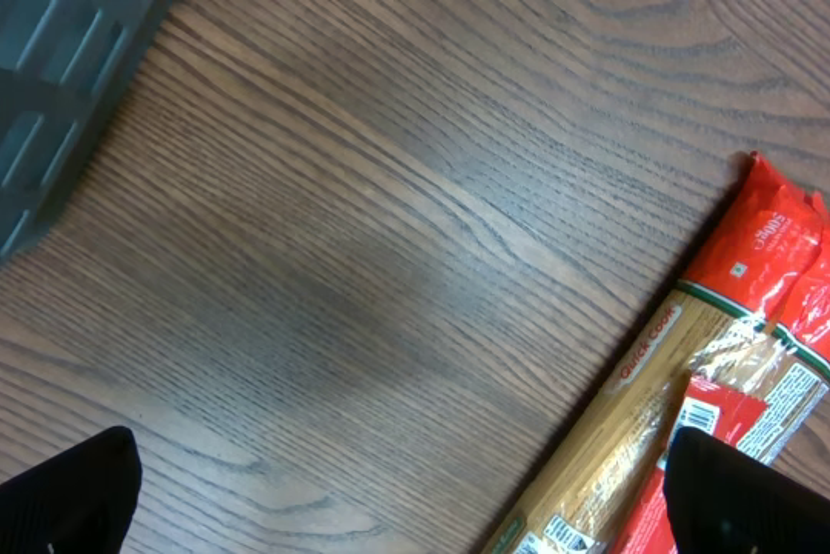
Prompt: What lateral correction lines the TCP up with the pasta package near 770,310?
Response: Right: 15.9 cm

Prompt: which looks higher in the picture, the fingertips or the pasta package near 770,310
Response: The pasta package near 770,310

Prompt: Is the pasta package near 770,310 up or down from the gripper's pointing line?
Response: Down

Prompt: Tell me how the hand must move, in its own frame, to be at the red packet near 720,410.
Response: Right: 13.6 cm; down: 6.8 cm; forward: 9.1 cm

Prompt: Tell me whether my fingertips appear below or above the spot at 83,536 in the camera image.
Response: Above

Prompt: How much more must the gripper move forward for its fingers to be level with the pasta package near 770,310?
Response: 11.1 cm

